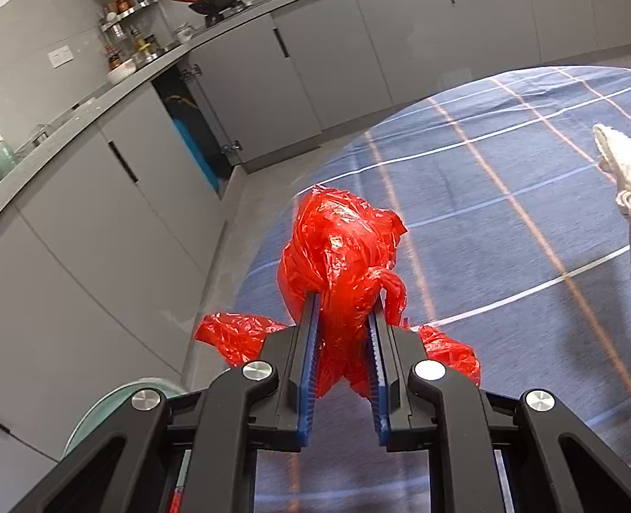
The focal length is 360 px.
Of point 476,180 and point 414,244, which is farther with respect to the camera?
point 476,180

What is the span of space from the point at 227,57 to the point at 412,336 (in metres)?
1.71

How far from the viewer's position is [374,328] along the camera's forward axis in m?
0.10

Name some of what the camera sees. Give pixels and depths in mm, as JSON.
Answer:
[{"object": "round table", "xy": [546, 156], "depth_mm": 266}, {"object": "crumpled red plastic bag", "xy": [340, 250], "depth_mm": 117}]

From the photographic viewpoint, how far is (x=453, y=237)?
0.25 meters

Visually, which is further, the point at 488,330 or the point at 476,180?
the point at 476,180

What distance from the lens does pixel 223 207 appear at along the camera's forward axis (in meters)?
1.54

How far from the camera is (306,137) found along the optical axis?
5.782 feet

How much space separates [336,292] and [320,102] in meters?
1.70

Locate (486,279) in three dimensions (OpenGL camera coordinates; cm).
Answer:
(11.0, -1.7, -21.6)

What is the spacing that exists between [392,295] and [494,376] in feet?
0.34

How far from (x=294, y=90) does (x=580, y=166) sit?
1557 millimetres

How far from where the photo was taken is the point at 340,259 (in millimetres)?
115

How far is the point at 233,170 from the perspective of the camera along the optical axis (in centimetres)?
181.3

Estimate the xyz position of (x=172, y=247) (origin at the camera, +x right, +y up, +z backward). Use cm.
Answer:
(-46.2, 1.9, -110.8)

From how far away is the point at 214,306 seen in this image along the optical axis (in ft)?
4.07

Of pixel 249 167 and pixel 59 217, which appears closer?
pixel 59 217

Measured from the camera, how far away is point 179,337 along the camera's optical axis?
3.371 ft
